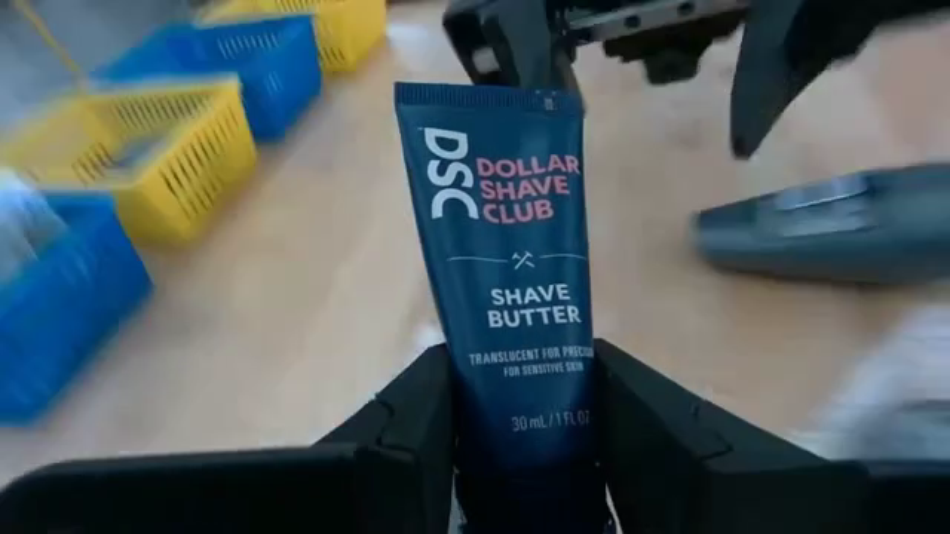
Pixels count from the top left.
To reach the shave butter tube seen at (505, 252), how far do I go left or right, up or down, forward or back? Roughly is fine. Answer: 0.01 m left / 0.03 m up / 0.02 m back
